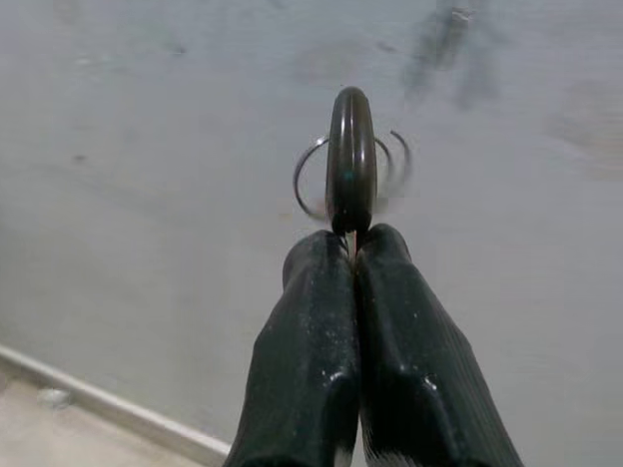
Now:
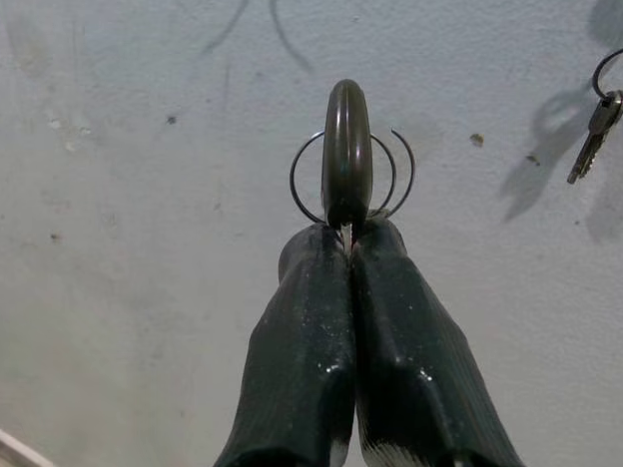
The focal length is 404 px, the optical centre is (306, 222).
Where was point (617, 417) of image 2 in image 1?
[494, 220]
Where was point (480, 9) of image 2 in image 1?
out of view
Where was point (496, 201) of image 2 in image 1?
[420, 82]
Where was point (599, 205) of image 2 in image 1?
[477, 79]
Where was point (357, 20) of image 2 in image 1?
out of view
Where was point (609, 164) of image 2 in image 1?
[481, 53]
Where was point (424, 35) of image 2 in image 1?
out of view
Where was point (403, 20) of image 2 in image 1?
out of view
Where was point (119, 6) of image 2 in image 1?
out of view
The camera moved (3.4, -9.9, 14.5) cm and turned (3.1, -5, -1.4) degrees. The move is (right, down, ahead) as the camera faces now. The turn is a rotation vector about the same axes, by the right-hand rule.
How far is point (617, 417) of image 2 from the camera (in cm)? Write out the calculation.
Match in image 1: (494, 220)
Lens distortion: small
Corrected for the turn = (494, 220) rotated by (-3.1, 5, 1.4) degrees = (539, 248)
Parallax in y = 248 - 417 = -169 px
Pixels from centre = 248 - 222 = 26 px
Depth = (focal length × move down - pixels from centre × move ahead) / parallax = (404 × (-9.9) - 26 × 14.5) / (-169) = (-3999.6 - 377) / (-169) = -4376.6 / (-169) = 25.9 cm
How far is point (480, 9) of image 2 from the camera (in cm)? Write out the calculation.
Match in image 1: out of view, so can't triangulate
Estimated depth ≈ 21.5 cm
